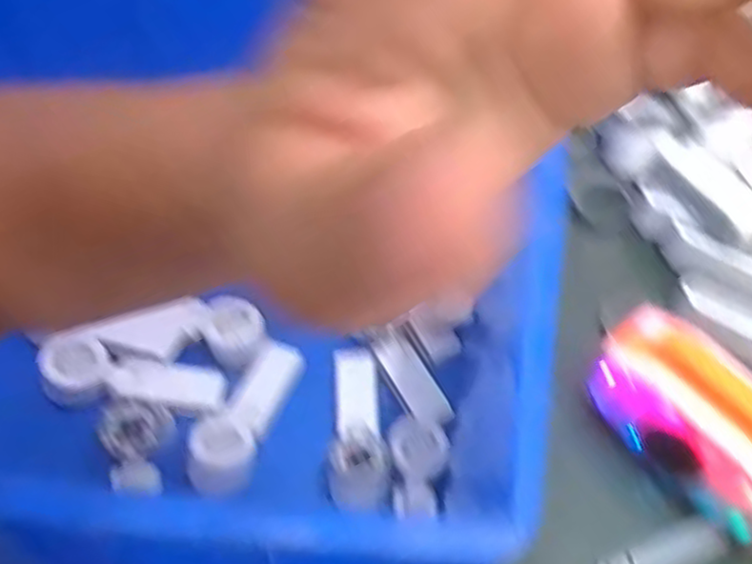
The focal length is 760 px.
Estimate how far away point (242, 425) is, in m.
0.715
